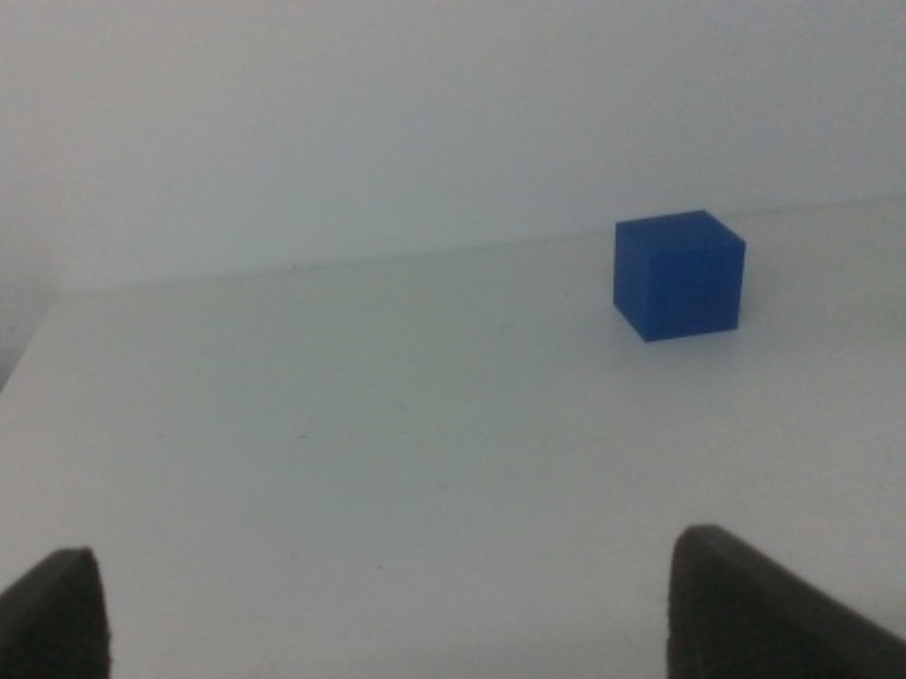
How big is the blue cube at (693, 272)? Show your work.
Real span ≈ 7.2 cm
Edge pixels: (614, 284), (743, 266)
Apparent span = √((743 − 614)² + (284 − 266)²) = 130 px
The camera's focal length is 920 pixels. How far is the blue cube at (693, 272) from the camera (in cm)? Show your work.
Distance from the camera = focal length × real span ÷ apparent span = 920 × 7.2 ÷ 130 = 51.0 cm
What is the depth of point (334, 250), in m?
0.65
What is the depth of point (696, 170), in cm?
62.4
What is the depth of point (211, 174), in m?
0.62
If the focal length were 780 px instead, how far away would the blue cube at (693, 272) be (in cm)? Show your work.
Distance from the camera = focal length × real span ÷ apparent span = 780 × 7.2 ÷ 130 = 43.2 cm
